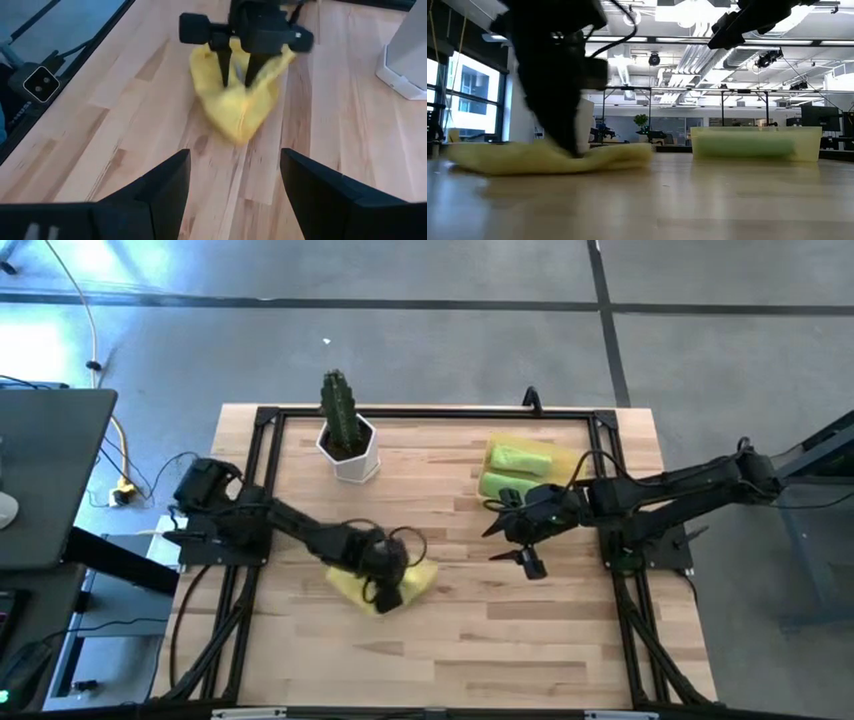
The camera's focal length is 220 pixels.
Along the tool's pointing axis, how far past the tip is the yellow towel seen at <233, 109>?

Looks like 0.188 metres.

